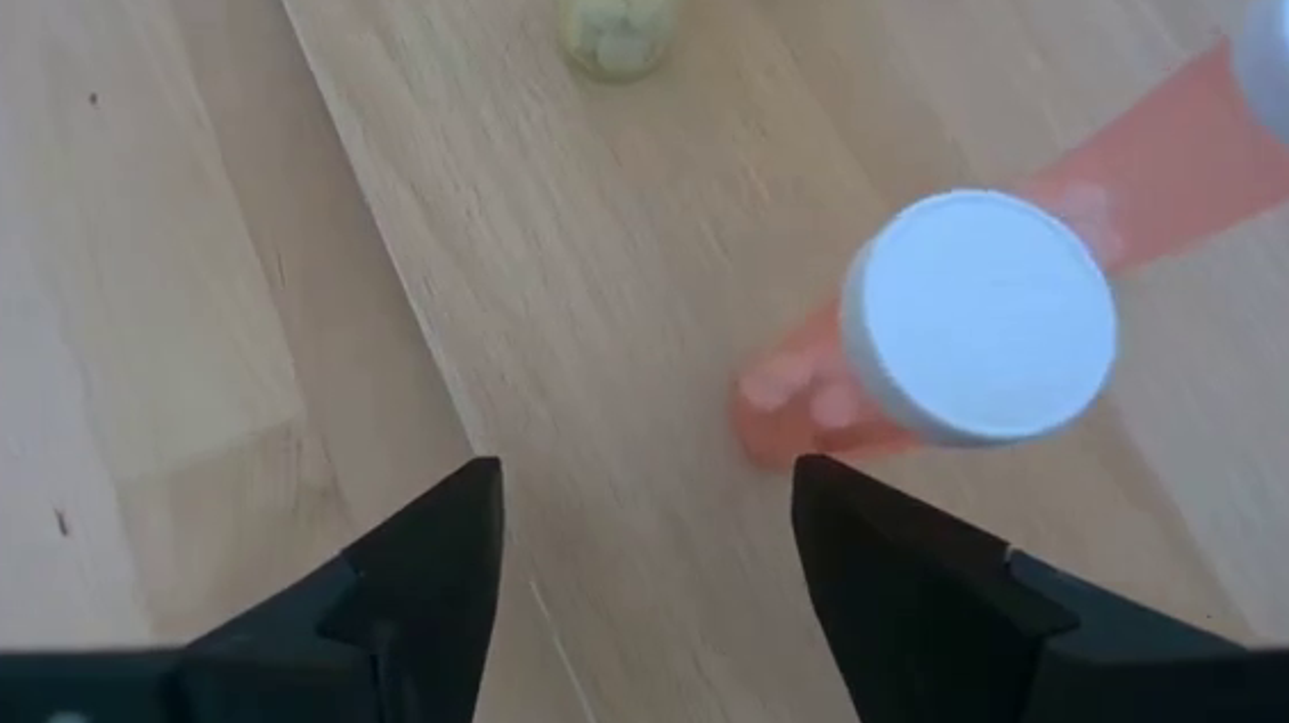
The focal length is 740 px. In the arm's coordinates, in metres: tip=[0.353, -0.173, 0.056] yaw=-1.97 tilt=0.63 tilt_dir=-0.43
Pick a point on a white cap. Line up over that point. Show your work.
White cap: at (979, 318)
Going straight down, the gripper lands at: (641, 504)
Error right in the image ≈ 0.026 m
Error up in the image ≈ 0.012 m
Image right, in the arm's axes = (cos(yaw), sin(yaw)) = (cos(-1.97), sin(-1.97)) = (-0.389, -0.921)
Image up, in the arm's axes = (-sin(yaw), cos(yaw)) = (0.921, -0.389)
Move = error right × image right + error up × image up = 0.026 × (-0.389, -0.921) + 0.012 × (0.921, -0.389) = (0.001, -0.029) m
Target = tip + move = (0.353, -0.173) + (0.001, -0.029) = (0.354, -0.202) m
Length of the move = √(0.001² + (-0.029)²) = 0.029 m
Lined up before the move (within 0.02 m)? 0.029 ≥ 0.02, so no
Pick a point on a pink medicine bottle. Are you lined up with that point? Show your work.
Pink medicine bottle: at (954, 356)
Going straight down, the gripper lands at: (641, 504)
Error right in the image ≈ 0.023 m
Error up in the image ≈ 0.008 m
Image right, in the arm's axes = (cos(yaw), sin(yaw)) = (cos(-1.97), sin(-1.97)) = (-0.389, -0.921)
Image up, in the arm's axes = (-sin(yaw), cos(yaw)) = (0.921, -0.389)
Move = error right × image right + error up × image up = 0.023 × (-0.389, -0.921) + 0.008 × (0.921, -0.389) = (-0.002, -0.024) m
Target = tip + move = (0.353, -0.173) + (-0.002, -0.024) = (0.351, -0.197) m
Length of the move = √((-0.002)² + (-0.024)²) = 0.024 m
Lined up (within 0.02 m)? 0.024 ≥ 0.02, so no
